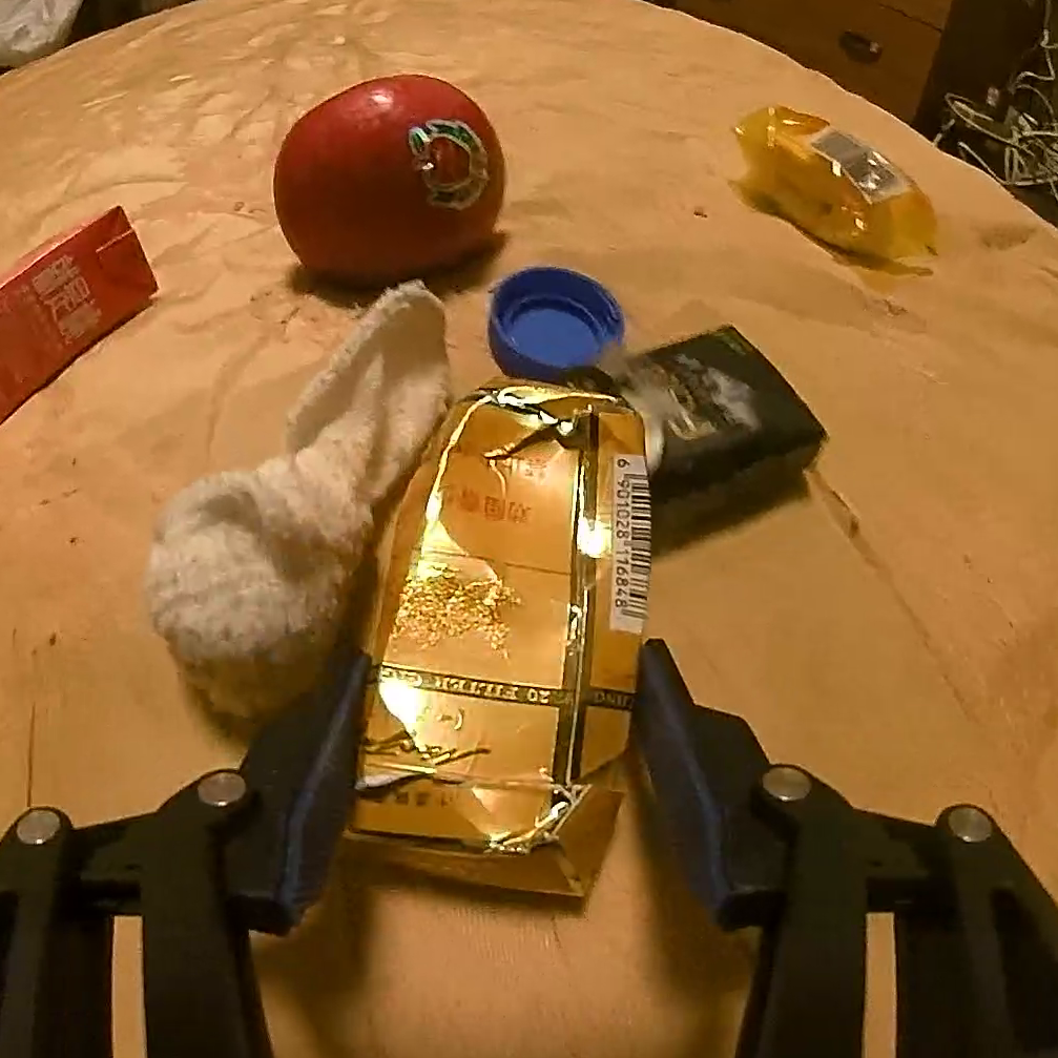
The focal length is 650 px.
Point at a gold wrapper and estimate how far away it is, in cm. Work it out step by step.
Position in the image: (509, 623)
Opposite edges: (376, 615), (636, 651)
Span in pixels = √((636 − 376)² + (651 − 615)²) = 262 px
True span ≈ 4.6 cm
Distance from the camera = focal length × true span ÷ span in pixels = 650 × 4.6 ÷ 262 = 11.4 cm
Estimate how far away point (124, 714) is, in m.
0.118
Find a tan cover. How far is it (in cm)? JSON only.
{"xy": [1022, 595], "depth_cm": 14.5}
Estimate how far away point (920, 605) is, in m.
0.143
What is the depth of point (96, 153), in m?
0.322
